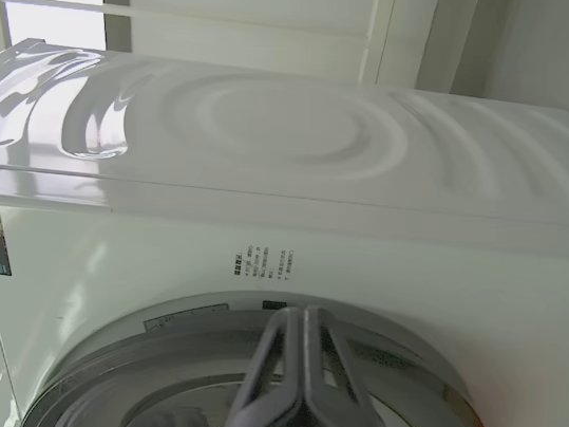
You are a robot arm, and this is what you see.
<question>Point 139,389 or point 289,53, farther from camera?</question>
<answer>point 289,53</answer>
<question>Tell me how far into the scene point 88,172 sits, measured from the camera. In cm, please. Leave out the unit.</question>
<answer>47.5</answer>
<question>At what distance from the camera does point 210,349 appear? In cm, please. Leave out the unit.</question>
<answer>43.1</answer>
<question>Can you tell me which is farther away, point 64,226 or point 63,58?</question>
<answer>point 63,58</answer>
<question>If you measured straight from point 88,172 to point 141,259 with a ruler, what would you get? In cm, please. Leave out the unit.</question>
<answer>9.8</answer>
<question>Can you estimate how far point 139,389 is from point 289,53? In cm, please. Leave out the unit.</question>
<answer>115.9</answer>
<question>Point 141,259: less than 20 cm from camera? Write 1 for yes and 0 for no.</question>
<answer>0</answer>
